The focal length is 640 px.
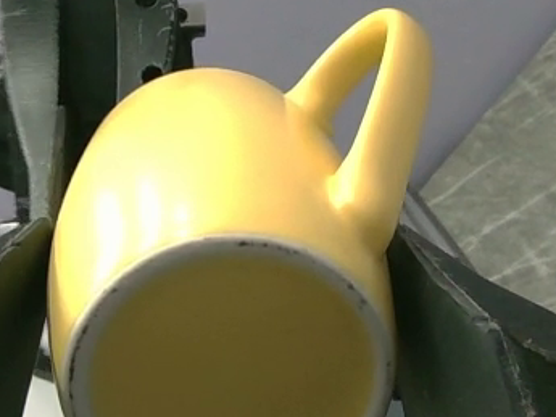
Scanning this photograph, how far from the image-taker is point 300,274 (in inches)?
4.14

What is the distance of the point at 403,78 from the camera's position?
0.463ft

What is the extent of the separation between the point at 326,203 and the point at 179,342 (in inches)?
1.41

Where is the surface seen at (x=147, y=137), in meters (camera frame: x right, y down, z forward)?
(-0.027, -0.015, 0.128)

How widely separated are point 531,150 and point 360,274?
0.634 metres

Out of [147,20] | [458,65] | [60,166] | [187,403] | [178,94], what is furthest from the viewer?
[458,65]

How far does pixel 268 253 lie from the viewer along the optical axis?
103 millimetres

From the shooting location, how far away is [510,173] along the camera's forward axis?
699mm

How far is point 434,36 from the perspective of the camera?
71.4 cm

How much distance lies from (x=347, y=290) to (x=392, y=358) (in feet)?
0.058

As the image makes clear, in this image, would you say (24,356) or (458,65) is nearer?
(24,356)

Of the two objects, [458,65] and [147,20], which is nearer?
[147,20]

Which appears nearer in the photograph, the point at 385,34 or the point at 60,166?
the point at 385,34

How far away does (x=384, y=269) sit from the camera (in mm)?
124

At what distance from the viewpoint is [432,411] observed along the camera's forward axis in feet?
0.357

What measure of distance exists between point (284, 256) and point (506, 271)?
597mm

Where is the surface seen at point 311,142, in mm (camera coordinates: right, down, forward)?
(7, -14, 136)

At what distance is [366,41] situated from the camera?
0.533 ft

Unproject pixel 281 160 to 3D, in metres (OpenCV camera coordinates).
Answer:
(0.000, -0.009, 0.121)

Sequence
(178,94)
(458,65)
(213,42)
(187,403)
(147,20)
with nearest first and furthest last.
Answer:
1. (187,403)
2. (178,94)
3. (147,20)
4. (213,42)
5. (458,65)

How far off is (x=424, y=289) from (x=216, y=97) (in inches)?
2.41

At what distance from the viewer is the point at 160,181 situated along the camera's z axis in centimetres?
11.4

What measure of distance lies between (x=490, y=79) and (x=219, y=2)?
0.340 meters
